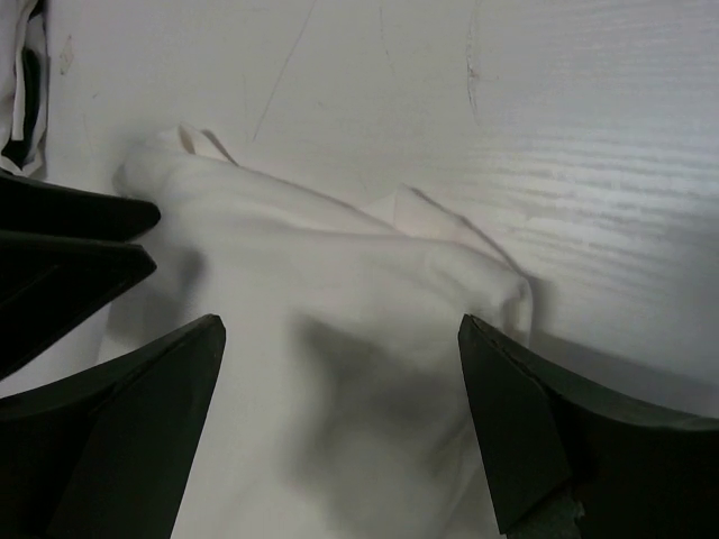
Of point <553, 511> and point <382, 365>, the more remote from the camera is point <382, 365>.
Point <336, 362> has a depth from the camera of 199 mm.
The depth of point <607, 462> is 62 mm.
Looking through the camera, point <96, 301> is about 194 mm away.
The distance from point <74, 192> to point <96, 301> is 103 mm.
